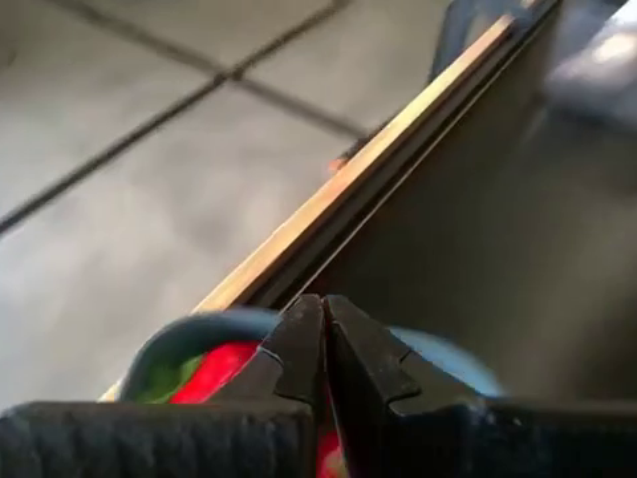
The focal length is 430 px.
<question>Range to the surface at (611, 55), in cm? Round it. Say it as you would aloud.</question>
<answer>Thirty-five centimetres.</answer>
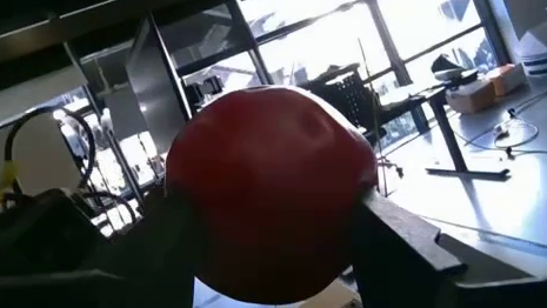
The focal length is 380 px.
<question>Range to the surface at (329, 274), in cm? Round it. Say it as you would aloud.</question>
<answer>Ten centimetres.</answer>
